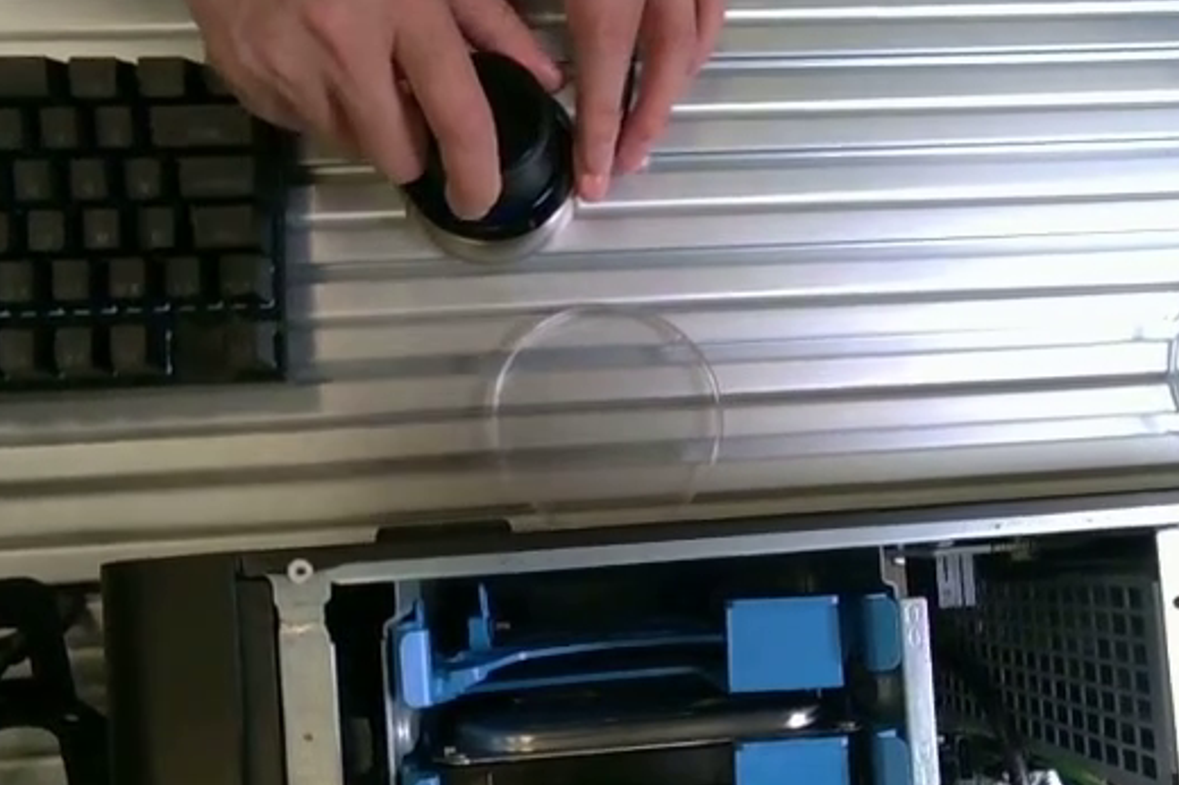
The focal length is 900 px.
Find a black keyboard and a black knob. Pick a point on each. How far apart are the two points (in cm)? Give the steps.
Black keyboard: pixel (75, 218), depth ≈ 32.2 cm
Black knob: pixel (533, 128), depth ≈ 31.1 cm
Gap in the image plane ≈ 17.0 cm
Depth gap = 32.2 - 31.1 = 1.1 cm
Distance = sqrt(gap in the image plane^2 + depth gap^2) = sqrt(17.0^2 + 1.1^2) = 17.0 cm
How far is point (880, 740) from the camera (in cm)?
20.0
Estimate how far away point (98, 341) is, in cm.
32.1
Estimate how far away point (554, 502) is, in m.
0.363
